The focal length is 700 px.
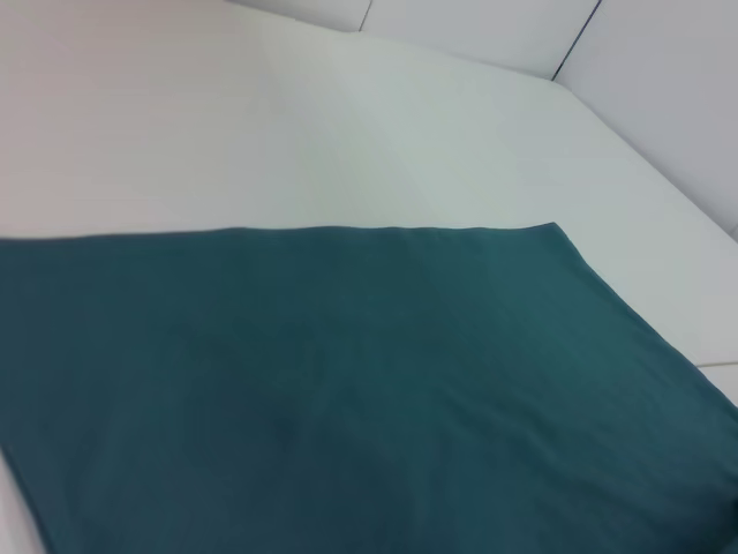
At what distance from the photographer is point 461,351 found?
1.543ft

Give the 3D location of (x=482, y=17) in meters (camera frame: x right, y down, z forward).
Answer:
(0.164, -0.355, 0.956)

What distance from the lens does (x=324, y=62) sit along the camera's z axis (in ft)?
2.54

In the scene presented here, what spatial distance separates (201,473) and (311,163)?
0.33 metres

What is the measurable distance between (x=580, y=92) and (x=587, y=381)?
669mm

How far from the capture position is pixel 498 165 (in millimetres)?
743

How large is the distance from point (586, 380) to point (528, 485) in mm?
126

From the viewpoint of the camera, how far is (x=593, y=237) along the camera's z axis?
2.280 ft

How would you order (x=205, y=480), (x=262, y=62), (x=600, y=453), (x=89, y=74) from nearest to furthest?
(x=205, y=480) → (x=600, y=453) → (x=89, y=74) → (x=262, y=62)

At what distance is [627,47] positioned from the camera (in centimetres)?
97.4

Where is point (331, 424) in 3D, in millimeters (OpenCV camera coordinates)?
(-16, 77, 375)

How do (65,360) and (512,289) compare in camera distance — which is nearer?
(65,360)

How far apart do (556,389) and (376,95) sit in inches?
16.24

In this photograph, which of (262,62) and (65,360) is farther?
(262,62)

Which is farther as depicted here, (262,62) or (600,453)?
(262,62)

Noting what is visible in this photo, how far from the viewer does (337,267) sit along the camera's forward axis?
1.605 feet

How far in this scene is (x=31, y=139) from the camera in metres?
0.47

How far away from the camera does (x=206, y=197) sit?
1.612ft

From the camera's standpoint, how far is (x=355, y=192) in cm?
57.9

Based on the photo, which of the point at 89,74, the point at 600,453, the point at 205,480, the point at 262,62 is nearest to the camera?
the point at 205,480

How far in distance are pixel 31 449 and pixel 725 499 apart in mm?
402

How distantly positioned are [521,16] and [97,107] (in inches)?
26.06

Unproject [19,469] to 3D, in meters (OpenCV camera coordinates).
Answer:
(-0.142, 0.078, 0.294)
